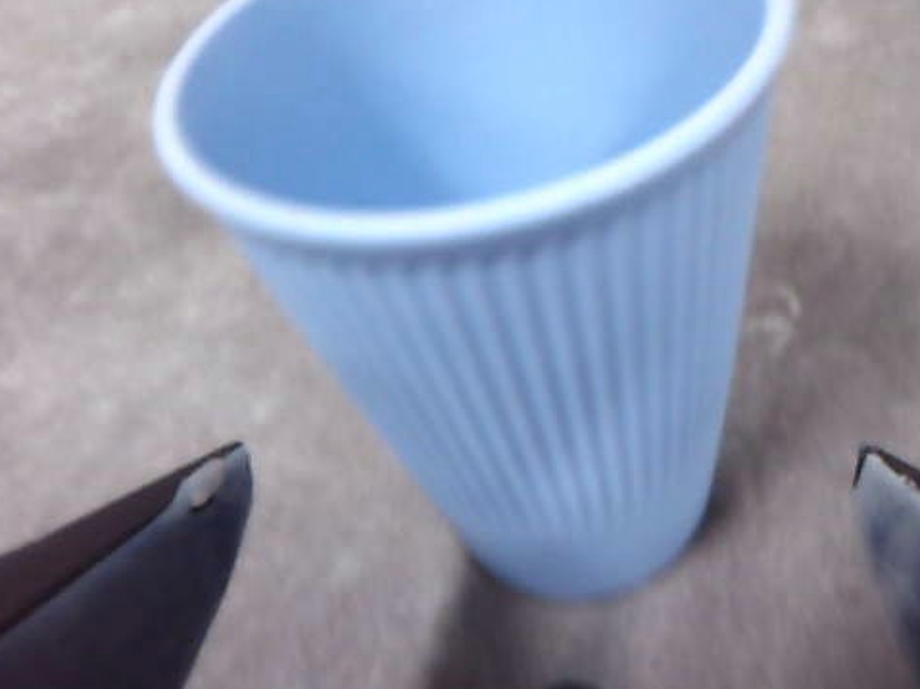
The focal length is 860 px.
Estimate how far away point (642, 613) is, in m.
0.17
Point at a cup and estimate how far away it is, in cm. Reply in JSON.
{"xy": [502, 263], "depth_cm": 9.1}
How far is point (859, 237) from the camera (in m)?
0.23
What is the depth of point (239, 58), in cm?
12.7
